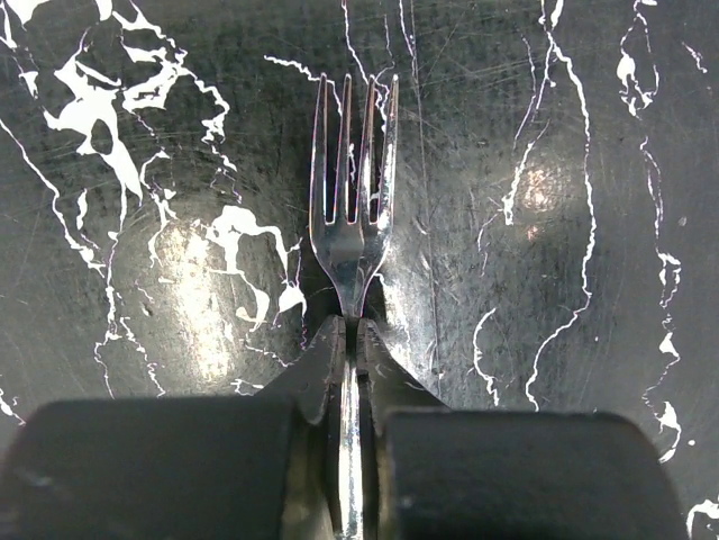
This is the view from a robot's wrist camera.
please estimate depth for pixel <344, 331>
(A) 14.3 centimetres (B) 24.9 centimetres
A
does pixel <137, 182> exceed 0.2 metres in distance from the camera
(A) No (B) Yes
A
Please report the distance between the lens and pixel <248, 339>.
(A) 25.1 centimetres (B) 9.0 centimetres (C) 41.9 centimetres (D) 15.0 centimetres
D
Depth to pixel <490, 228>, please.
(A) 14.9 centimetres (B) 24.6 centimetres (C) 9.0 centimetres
A
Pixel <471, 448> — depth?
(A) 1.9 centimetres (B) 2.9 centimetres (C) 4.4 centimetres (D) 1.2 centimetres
C
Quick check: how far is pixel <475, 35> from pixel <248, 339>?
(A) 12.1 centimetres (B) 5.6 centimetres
A
